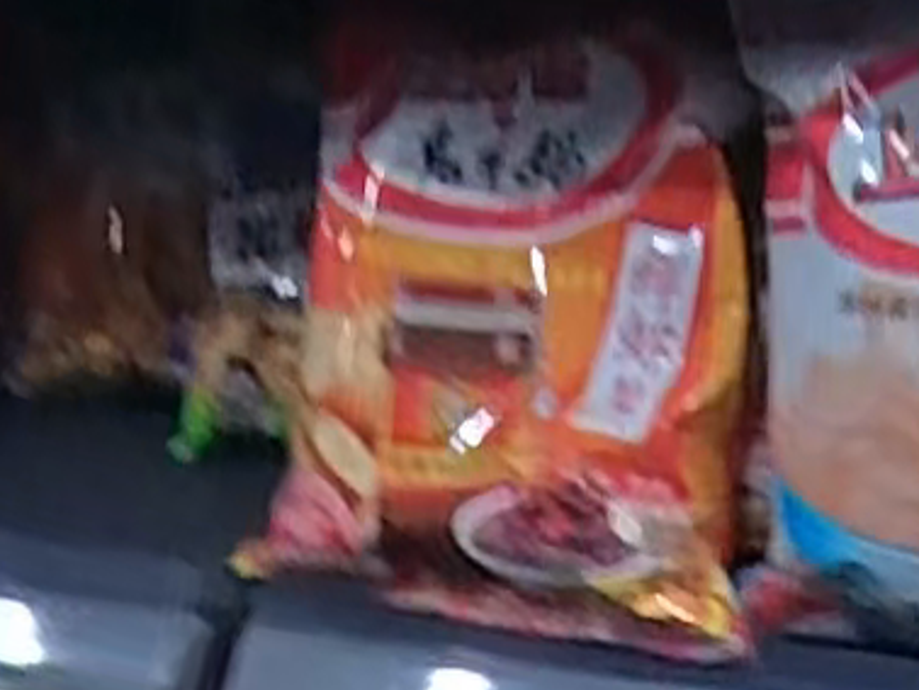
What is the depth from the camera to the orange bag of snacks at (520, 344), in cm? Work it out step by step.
Edge pixels: (552, 35), (552, 637)
True span parallel to the image plane ~ 19.6 cm
Span in the image = 637 - 35 = 602 px
Focal length ~ 1630 px
Depth = focal length * true span / span in the image = 1630 * 19.6 / 602 = 53.1 cm
